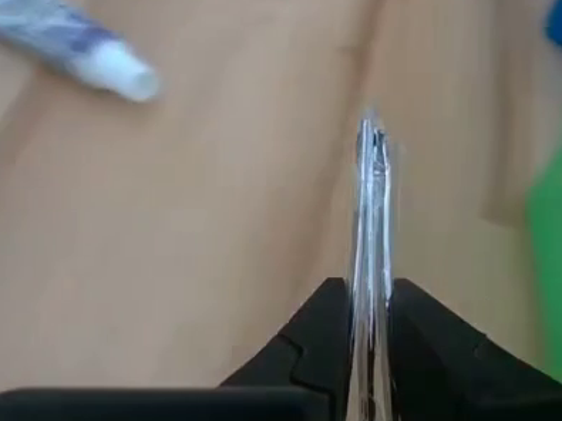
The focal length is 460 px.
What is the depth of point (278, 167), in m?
0.200
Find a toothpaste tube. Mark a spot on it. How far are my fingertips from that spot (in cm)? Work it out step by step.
Where the fingertips would meet: pixel (374, 295), depth ≈ 10.9 cm
Toothpaste tube: pixel (10, 7), depth ≈ 20.0 cm
Ahead = object depth - fingertip depth = 20.0 - 10.9 = 9.1 cm
Right of the fingertips ≈ -15.1 cm
Down from the fingertips ≈ -11.0 cm
Total distance = √(ahead² + right² + down²) = √(9.1² + (-15.1)² + (-11.0)²) = 20.8 cm
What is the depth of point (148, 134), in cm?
19.4
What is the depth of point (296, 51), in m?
0.231
